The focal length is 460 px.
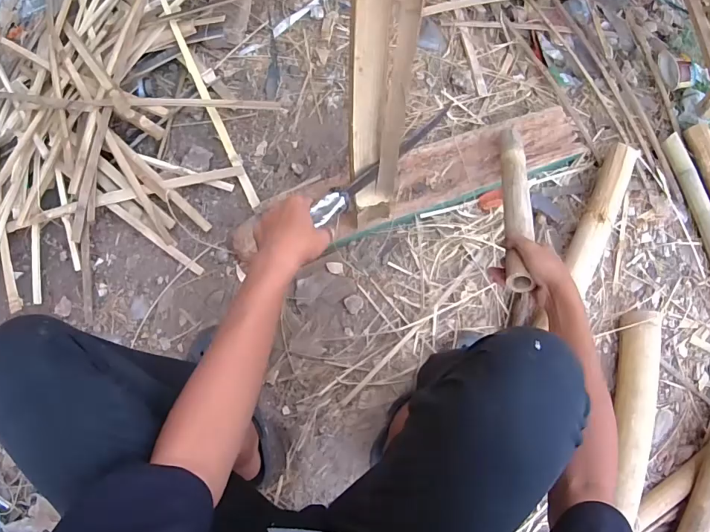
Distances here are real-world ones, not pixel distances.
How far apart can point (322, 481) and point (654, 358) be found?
2.118ft

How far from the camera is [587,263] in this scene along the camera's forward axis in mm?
759

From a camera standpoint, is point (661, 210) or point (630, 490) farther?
point (661, 210)

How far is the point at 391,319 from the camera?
79.0cm

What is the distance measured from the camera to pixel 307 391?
759 mm

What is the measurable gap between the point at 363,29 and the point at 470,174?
45.6 cm

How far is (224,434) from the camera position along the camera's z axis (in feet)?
1.24

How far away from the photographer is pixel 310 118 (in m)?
0.85

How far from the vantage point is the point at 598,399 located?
415 millimetres

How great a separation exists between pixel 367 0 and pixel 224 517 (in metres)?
0.57

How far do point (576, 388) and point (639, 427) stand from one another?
578 millimetres

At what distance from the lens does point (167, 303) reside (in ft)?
2.54

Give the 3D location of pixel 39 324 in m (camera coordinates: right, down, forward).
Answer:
(-0.260, 0.050, 0.313)

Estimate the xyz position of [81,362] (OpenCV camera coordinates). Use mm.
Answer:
(-224, 82, 324)

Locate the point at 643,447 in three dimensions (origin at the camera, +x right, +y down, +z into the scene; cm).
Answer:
(54.1, 32.2, 66.6)

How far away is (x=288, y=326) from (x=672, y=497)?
0.85m

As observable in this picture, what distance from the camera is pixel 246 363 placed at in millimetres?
416

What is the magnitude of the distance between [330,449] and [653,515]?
26.60 inches

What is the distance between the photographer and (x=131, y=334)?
29.57 inches
